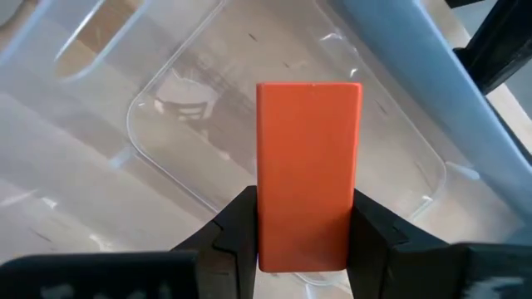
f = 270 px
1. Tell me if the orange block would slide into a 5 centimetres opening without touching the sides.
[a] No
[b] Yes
b
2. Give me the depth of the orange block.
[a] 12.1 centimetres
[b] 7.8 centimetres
b
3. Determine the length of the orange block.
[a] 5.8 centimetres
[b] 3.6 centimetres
a
